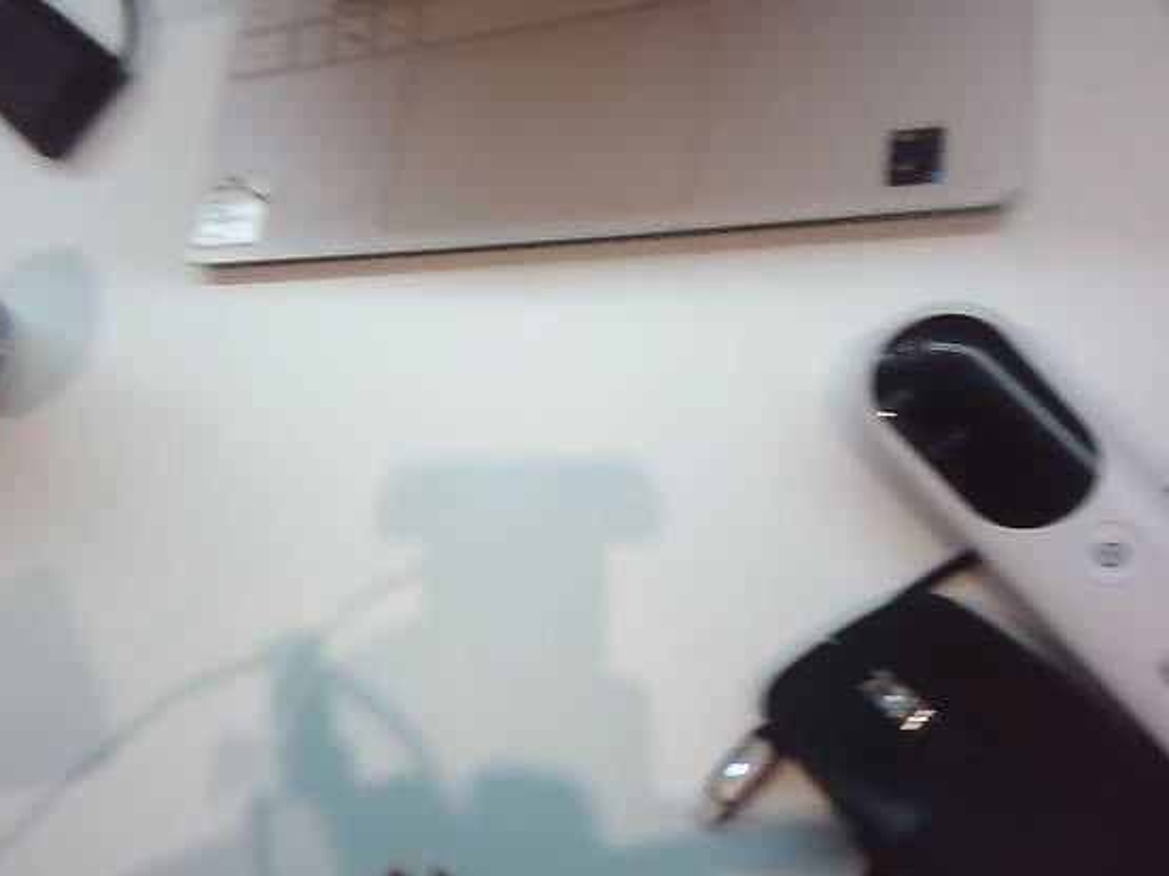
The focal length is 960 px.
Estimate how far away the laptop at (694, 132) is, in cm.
35.2
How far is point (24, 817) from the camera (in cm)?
36.0
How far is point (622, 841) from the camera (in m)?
0.273
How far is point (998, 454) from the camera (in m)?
0.233
